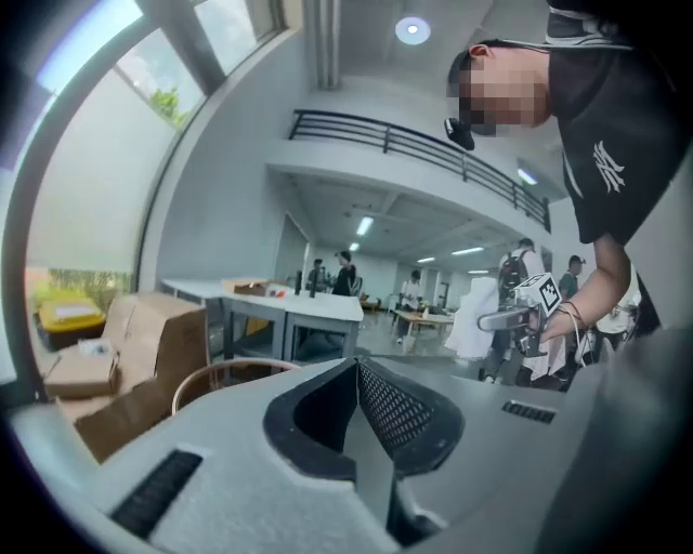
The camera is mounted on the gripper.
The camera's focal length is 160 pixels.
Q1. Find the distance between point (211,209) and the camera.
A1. Approximately 1.25 meters.

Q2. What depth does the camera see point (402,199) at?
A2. Approximately 2.93 meters.

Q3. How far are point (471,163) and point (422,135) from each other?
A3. Approximately 1.15 meters.

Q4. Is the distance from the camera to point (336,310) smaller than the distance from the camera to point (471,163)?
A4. Yes.

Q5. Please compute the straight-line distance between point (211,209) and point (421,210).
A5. Approximately 3.48 meters.

